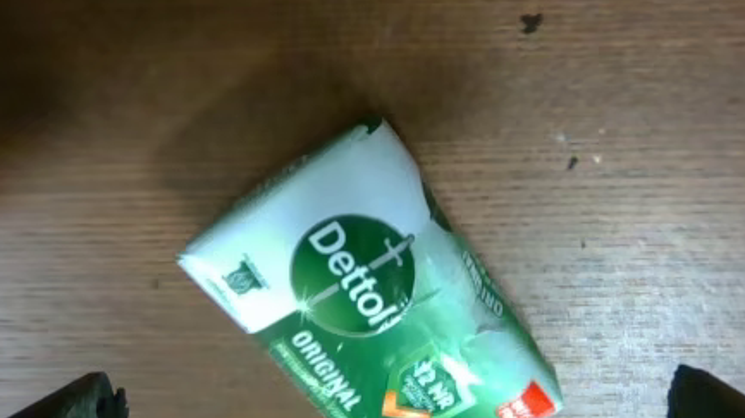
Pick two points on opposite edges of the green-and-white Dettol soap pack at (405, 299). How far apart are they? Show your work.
Real size ≈ 5.2 cm
Opposite edges: (291, 376), (474, 254)
Size in pixels = √((474 - 291)² + (376 - 254)²) = 220 px
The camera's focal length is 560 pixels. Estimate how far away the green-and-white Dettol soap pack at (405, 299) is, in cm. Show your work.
Distance from the camera = focal length × real size / size in pixels = 560 × 5.2 / 220 = 13.2 cm
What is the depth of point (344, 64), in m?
0.14
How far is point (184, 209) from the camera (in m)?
0.15
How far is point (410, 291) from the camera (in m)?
0.12
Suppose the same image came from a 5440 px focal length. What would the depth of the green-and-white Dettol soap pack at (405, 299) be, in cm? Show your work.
Distance from the camera = focal length × real size / size in pixels = 5440 × 5.2 / 220 = 128.6 cm
